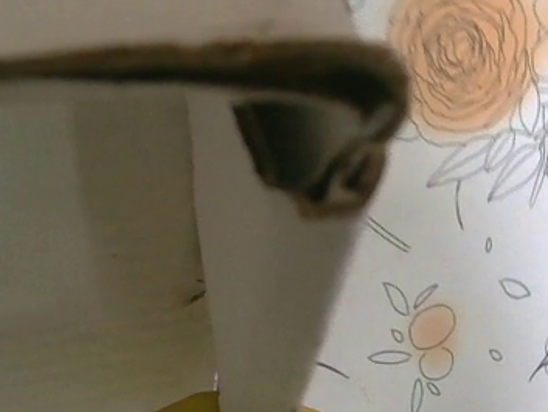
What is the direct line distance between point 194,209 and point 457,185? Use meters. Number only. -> 0.063
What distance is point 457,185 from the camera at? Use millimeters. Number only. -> 144
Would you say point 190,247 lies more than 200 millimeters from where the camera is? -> no
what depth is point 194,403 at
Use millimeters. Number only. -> 87
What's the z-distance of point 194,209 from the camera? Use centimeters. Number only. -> 12.1
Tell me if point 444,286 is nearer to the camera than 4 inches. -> no
